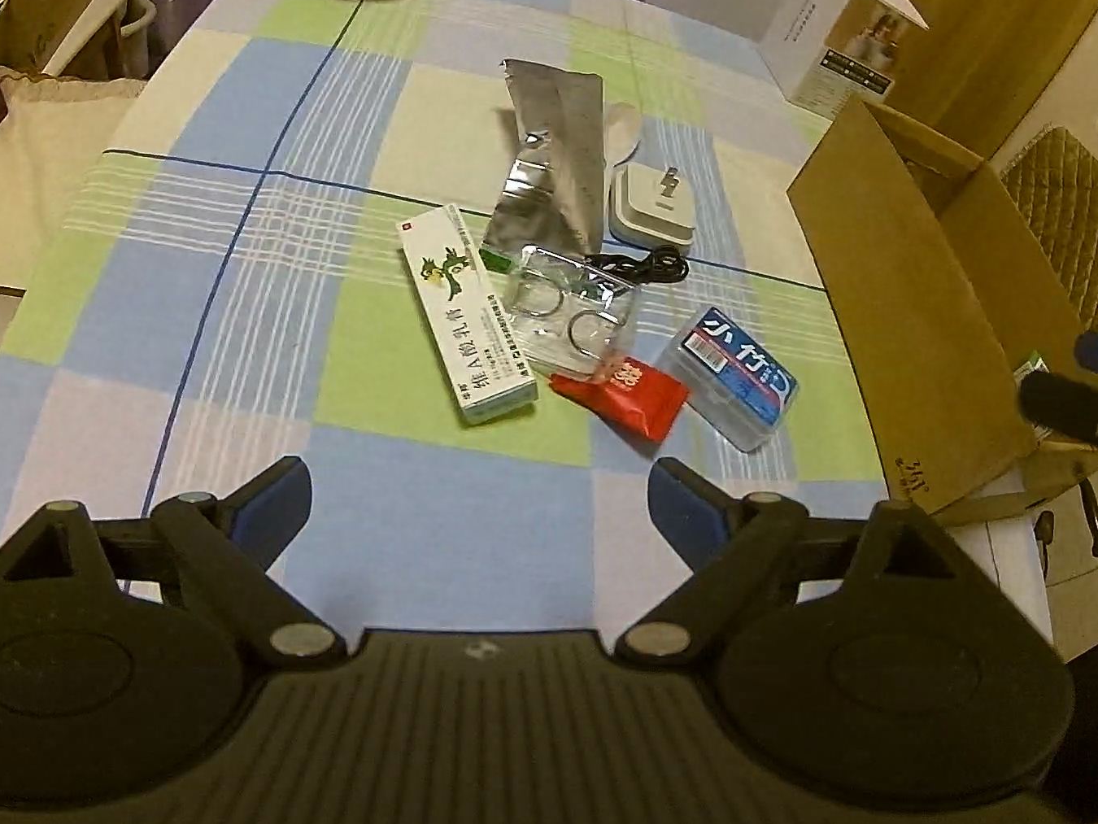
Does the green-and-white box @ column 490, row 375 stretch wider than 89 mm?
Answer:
no
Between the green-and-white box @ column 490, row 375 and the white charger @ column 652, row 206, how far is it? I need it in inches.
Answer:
Close to 7.7 in.
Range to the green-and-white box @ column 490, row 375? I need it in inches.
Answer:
Depth: 11.6 in.
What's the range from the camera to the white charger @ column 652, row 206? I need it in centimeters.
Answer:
Roughly 41.1 cm from the viewpoint.
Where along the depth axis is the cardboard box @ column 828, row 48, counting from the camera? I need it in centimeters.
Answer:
Roughly 56.7 cm.
